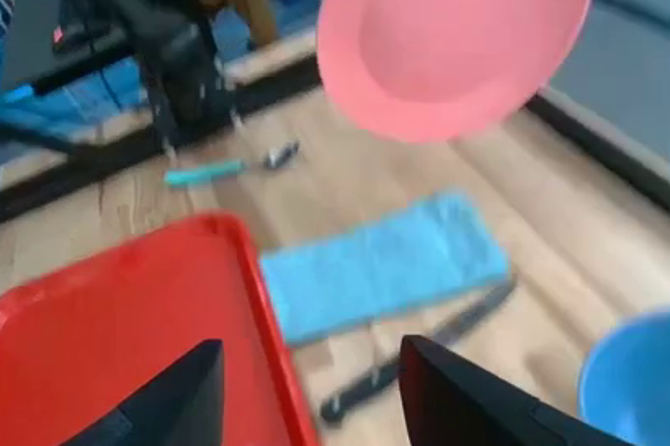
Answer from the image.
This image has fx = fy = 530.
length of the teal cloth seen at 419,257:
215 millimetres
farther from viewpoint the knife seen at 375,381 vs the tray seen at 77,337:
The tray
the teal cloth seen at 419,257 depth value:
512 millimetres
